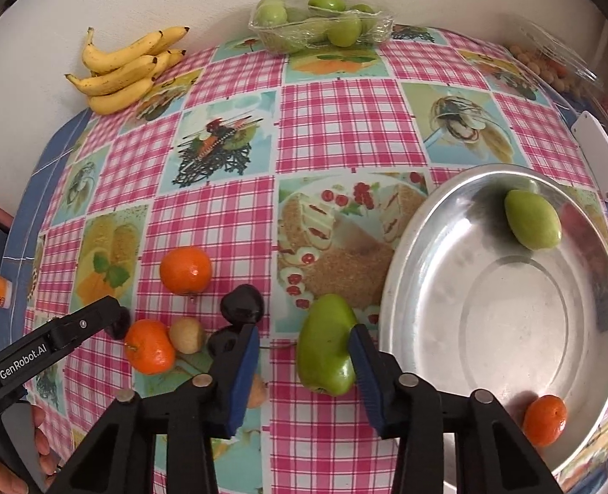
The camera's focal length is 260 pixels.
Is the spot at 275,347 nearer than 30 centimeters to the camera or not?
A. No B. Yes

B. Yes

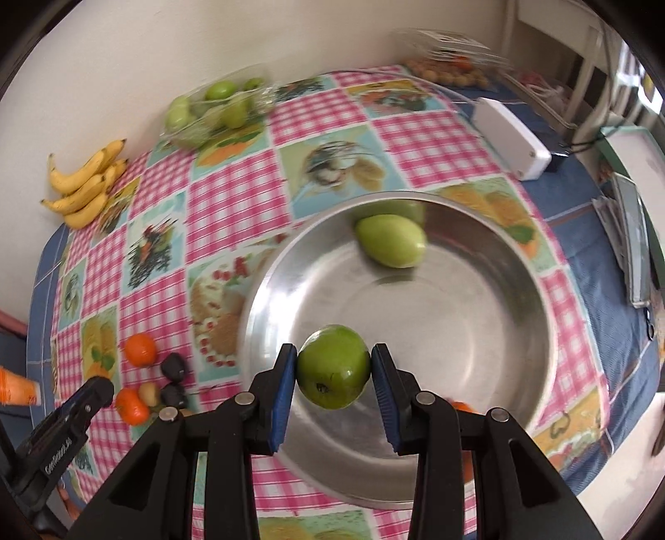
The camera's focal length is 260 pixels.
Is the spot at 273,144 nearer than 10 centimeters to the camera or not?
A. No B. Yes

A. No

